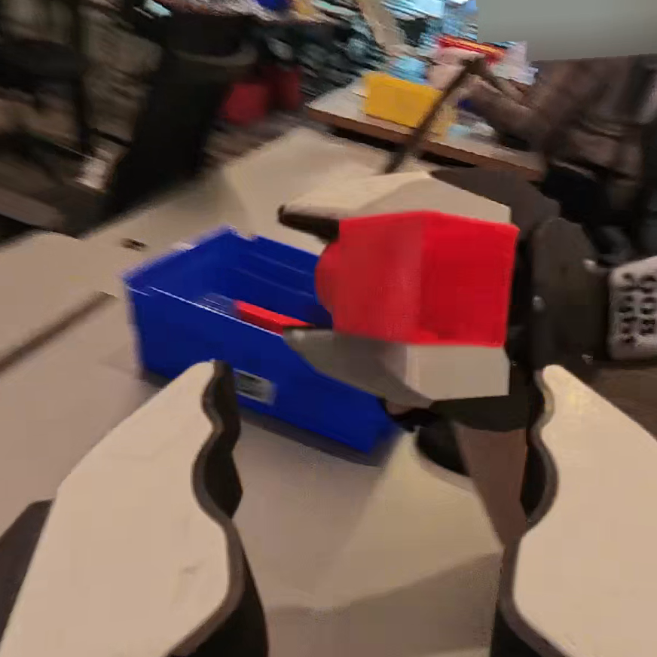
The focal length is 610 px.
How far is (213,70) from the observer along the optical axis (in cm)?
123.7

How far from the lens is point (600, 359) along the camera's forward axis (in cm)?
25.3

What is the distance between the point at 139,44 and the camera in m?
5.082

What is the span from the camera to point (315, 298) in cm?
77.1

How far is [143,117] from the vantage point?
3.815ft

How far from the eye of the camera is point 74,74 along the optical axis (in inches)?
108.53

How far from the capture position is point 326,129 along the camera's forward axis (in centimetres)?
205.6

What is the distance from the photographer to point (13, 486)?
49.2cm
